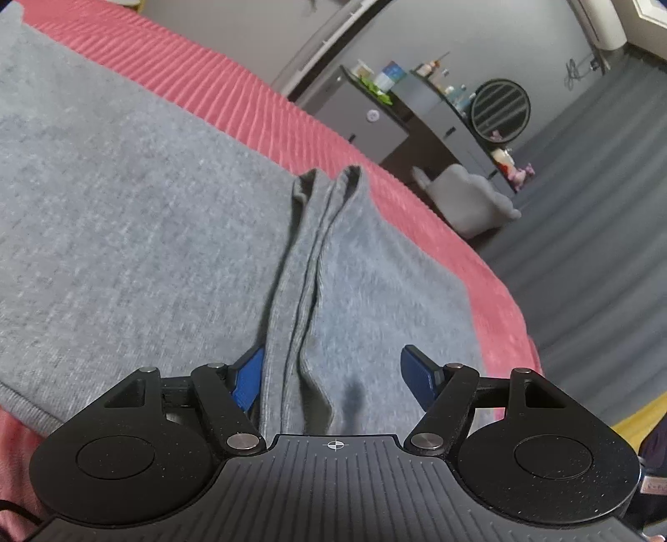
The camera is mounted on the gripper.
Q1. Pixel x=419, y=119 vs the red ribbed bedspread at x=259, y=104: is the first one farther from the camera? Format: JSON
A1. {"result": true}

Q2. Along the viewing direction, how far away is pixel x=538, y=279? Use cm. Format: JSON
A2. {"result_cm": 127}

Q3. How far back from the lens is pixel x=496, y=151? Use cm. Format: JSON
A3. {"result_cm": 163}

Q4. If I'm looking through this camera, how far away is pixel x=542, y=151? Use cm. Format: JSON
A4. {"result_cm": 148}

Q5. Which is nearer to the camera, would you say: pixel x=128, y=128 or pixel x=362, y=96? Format: JSON
A5. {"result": "pixel x=128, y=128"}

